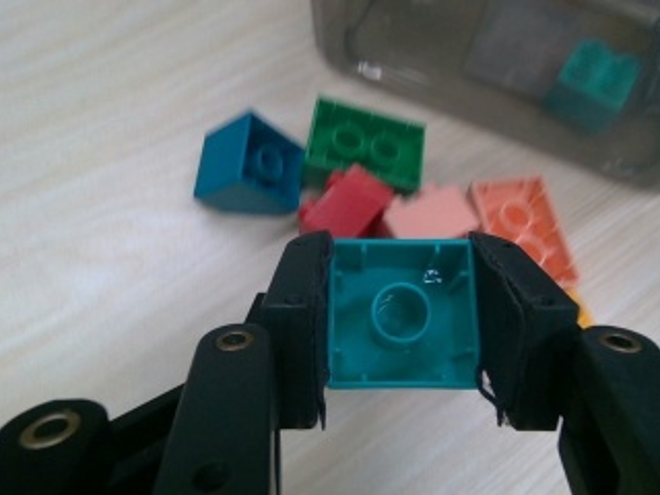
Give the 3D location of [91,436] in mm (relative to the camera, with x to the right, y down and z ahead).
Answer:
(-30, 24, 58)

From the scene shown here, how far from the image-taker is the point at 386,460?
16.1cm

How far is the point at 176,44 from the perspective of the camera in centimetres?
23.0

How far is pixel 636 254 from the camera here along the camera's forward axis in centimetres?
19.5

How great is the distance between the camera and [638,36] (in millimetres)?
137

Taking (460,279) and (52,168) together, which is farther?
(52,168)

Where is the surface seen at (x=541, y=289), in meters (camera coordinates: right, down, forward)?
(0.038, 0.008, 0.078)

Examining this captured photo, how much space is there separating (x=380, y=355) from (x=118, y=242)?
0.445 feet

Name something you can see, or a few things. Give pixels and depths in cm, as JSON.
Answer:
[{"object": "teal block", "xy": [399, 314], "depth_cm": 10.5}]

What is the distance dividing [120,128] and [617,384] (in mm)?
215

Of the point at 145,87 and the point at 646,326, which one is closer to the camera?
the point at 646,326

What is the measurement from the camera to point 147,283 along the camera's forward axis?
184mm

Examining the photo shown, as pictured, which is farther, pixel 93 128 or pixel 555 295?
pixel 93 128

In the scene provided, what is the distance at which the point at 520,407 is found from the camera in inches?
3.03

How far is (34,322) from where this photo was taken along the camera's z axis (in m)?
0.18

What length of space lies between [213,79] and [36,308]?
127 mm

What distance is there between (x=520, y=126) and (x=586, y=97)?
33 millimetres

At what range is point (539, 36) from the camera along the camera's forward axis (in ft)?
0.51
